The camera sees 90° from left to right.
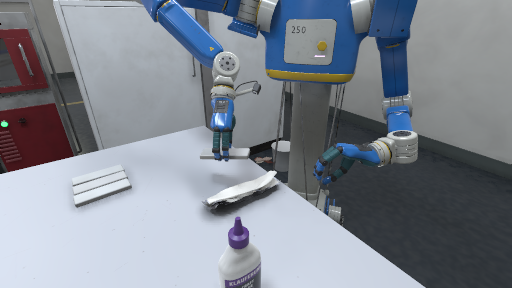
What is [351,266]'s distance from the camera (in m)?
0.48

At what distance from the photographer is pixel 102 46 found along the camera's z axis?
4.758ft

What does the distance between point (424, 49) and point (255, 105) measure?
5.284 feet

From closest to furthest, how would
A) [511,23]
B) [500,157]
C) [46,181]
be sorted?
1. [46,181]
2. [511,23]
3. [500,157]

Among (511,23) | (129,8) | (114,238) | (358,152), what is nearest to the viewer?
(114,238)

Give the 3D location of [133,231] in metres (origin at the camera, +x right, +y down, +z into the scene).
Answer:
(-0.265, 0.189, 0.558)

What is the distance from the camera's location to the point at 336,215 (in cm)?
130.9

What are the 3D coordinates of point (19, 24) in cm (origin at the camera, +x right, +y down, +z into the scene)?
(-144.1, -72.8, 157.2)

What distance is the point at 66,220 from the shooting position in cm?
58.8

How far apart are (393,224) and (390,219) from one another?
0.04 meters

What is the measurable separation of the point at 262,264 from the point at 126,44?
59.86 inches

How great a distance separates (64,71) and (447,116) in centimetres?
666.0

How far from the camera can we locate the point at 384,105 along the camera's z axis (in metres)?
0.90

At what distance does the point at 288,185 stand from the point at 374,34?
81.2 centimetres

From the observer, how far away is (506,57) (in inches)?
74.88

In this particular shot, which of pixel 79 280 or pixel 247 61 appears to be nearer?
pixel 79 280

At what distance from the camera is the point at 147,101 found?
5.572ft

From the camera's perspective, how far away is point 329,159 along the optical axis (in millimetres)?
617

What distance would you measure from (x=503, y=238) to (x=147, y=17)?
246.7cm

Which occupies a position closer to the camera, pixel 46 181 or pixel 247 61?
pixel 46 181

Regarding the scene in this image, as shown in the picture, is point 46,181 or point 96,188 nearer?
point 96,188

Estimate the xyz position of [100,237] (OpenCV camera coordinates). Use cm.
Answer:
(-32.7, 19.7, 54.3)

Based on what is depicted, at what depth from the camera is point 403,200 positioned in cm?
182.9
